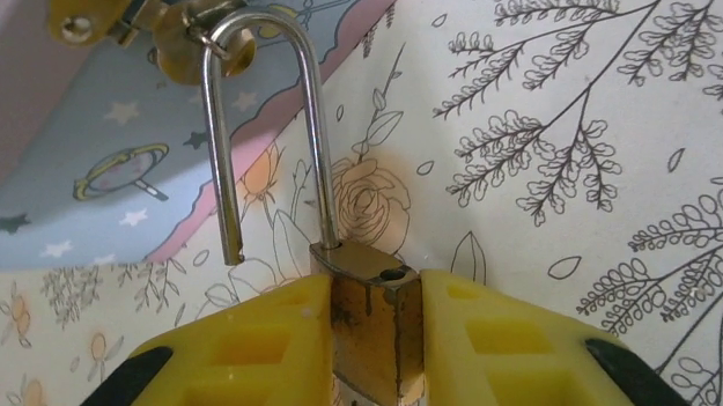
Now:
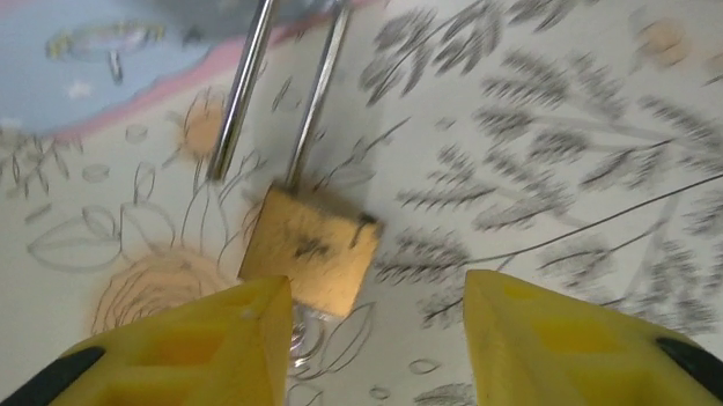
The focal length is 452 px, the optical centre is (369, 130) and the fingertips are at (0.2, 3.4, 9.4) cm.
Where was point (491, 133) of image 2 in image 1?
out of view
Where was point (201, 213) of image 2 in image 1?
[284, 241]
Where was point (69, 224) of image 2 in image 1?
[203, 310]
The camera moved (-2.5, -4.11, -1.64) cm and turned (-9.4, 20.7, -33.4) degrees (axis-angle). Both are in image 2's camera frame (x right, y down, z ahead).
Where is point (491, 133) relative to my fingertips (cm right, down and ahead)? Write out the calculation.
Same point in image 1: out of view, so can't triangulate
Estimated depth ≈ 12.7 cm
Right of the camera = (x − centre x) × depth ÷ focal length = (491 − 369) × 12.7 ÷ 452 = 3.4 cm
Down from the camera = (y − centre y) × depth ÷ focal length = (133 − 130) × 12.7 ÷ 452 = 0.1 cm
Offset = (right, down, depth) − fingertips = (3.4, 0.1, 12.7) − (0.2, 3.4, 9.4) = (3.2, -3.3, 3.3) cm
Would the fingertips close on that exact spot? no
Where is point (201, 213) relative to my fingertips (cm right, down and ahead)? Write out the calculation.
Same point in image 1: (284, 241)
Lens distortion: small
With the camera's turn undone = (284, 241) rotated by (9.4, -20.7, 33.4) degrees = (71, 54)
Disparity in y = 54 − 213 = -159 px
Pixels from centre = 54 − 130 = -76 px
Depth = (focal length × move down − pixels from centre × move ahead) ÷ disparity = (452 × (-4.11) − (-76) × (-1.64)) ÷ (-159) = (-1857.72 − 124.64) ÷ (-159) = -1982.36 ÷ (-159) = 12.5 cm
Right of the camera = (x − centre x) × depth ÷ focal length = (201 − 369) × 12.5 ÷ 452 = -4.6 cm
Down from the camera = (y − centre y) × depth ÷ focal length = (213 − 130) × 12.5 ÷ 452 = 2.3 cm
Offset = (right, down, depth) − fingertips = (-4.6, 2.3, 12.5) − (0.2, 3.4, 9.4) = (-4.8, -1.1, 3.1) cm
Would the fingertips close on that exact spot? no
